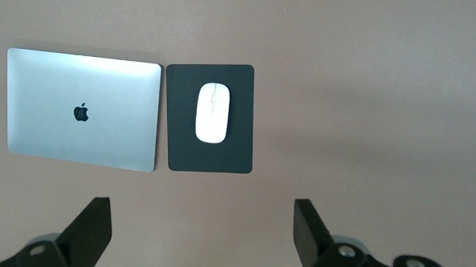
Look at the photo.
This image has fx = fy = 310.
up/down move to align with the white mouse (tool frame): up: 0.2 inches
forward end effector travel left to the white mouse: 15.9 inches
